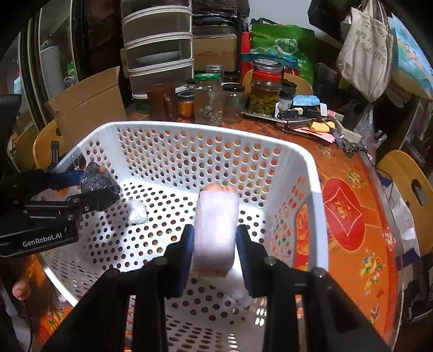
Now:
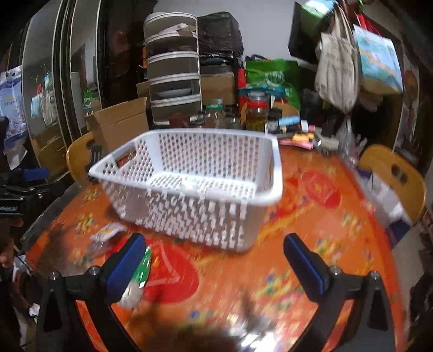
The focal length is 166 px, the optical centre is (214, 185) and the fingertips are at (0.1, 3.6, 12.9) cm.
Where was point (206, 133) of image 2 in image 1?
[187, 129]
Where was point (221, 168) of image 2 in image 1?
[212, 182]
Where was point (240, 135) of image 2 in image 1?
[248, 138]
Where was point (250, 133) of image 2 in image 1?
[265, 139]
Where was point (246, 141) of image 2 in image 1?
[257, 150]
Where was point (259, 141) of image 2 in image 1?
[279, 154]
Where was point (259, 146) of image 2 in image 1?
[278, 161]
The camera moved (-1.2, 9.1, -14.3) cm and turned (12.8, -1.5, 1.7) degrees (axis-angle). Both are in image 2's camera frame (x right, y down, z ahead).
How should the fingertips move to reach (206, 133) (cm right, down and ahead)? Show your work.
Same point in image 1: (187, 129)
Lens distortion: small
Corrected for the turn = (187, 129) rotated by (-12.8, 1.5, -1.7) degrees = (192, 169)
Disparity in y = 169 - 133 = 36 px
Pixels from centre = 169 - 185 = -16 px
Depth = (focal length * move down - pixels from centre * move ahead) / disparity = (166 * 9.1 - (-16) * (-14.3)) / 36 = (1510.6 - 228.8) / 36 = 1281.8 / 36 = 35.6 cm
Right of the camera: about -1.8 cm
Down from the camera: about -11.6 cm
Offset = (right, down, depth) - fingertips = (-1.8, -11.6, 35.6) - (0.1, 3.6, 12.9) = (-1.9, -15.2, 22.7) cm
Is that point where the fingertips would close? no
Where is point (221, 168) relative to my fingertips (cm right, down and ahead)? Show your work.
Same point in image 1: (212, 182)
Lens distortion: small
Corrected for the turn = (212, 182) rotated by (-12.8, 1.5, -1.7) degrees = (217, 220)
Disparity in y = 220 - 168 = 52 px
Pixels from centre = 220 - 185 = 35 px
Depth = (focal length * move down - pixels from centre * move ahead) / disparity = (166 * 9.1 - 35 * (-14.3)) / 52 = (1510.6 - (-500.5)) / 52 = 2011.1 / 52 = 38.7 cm
Right of the camera: about 1.6 cm
Down from the camera: about -4.2 cm
Offset = (right, down, depth) - fingertips = (1.6, -4.2, 38.7) - (0.1, 3.6, 12.9) = (1.5, -7.8, 25.8) cm
Is that point where the fingertips would close? no
